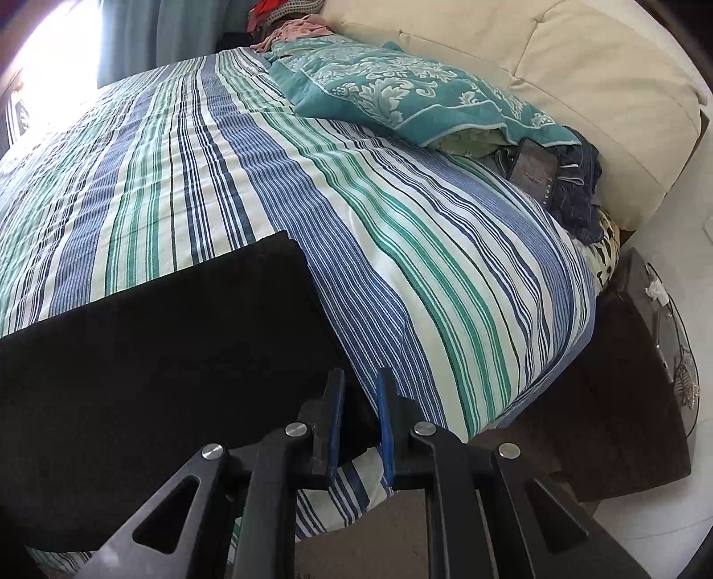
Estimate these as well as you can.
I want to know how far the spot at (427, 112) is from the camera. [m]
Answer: 0.262 m.
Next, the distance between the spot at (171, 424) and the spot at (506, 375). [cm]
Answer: 19.0 cm.
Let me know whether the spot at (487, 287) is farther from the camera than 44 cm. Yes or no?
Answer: No.
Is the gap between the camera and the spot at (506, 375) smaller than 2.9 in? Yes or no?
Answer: No.
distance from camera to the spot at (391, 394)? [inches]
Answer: 3.7 in.
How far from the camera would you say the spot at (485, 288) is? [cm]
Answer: 17.7 cm.
